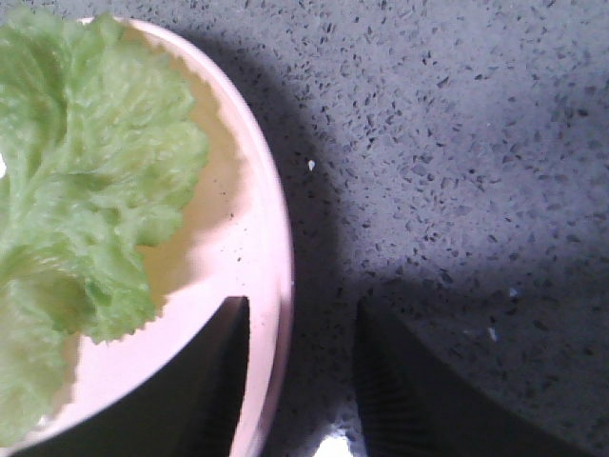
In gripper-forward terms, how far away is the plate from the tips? 1.6 inches
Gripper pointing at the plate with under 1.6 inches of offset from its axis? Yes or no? Yes
